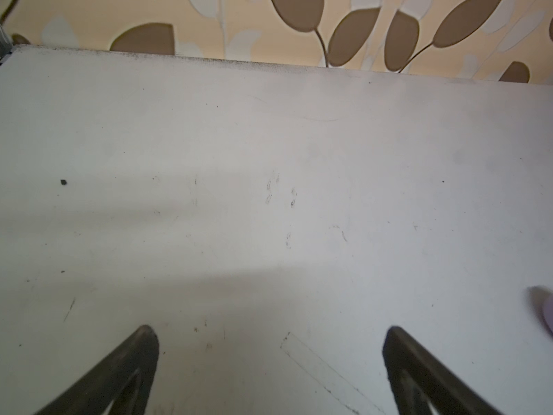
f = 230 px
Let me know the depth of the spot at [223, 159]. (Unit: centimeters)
I'd say 24.9 cm.
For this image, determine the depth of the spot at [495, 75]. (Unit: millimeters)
Close to 545 mm.
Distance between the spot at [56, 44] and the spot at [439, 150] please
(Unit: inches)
It comes to 23.0 in.
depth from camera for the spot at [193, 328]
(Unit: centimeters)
That's 15.7 cm.
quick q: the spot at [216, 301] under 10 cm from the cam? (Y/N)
N.
